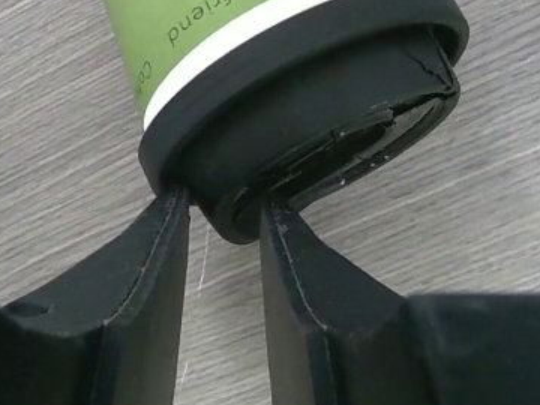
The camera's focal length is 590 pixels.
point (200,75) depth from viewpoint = 0.12 m
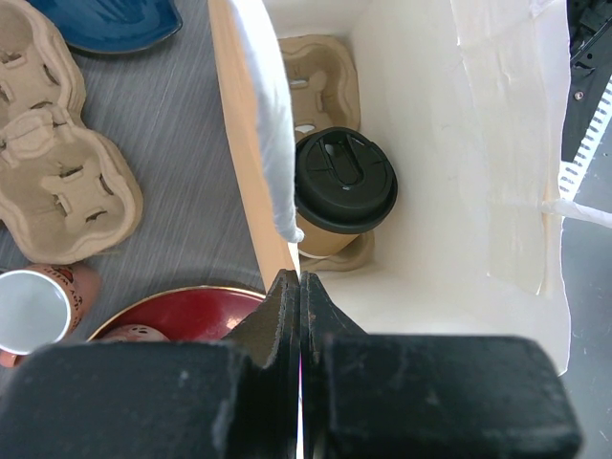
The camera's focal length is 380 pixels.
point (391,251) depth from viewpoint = 0.33 m
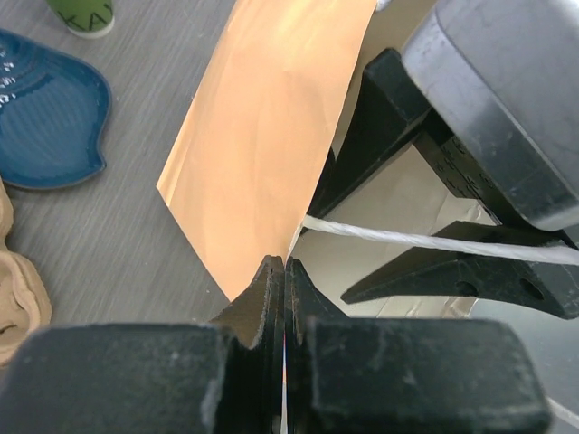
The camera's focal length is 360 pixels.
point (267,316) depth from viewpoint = 0.08 m
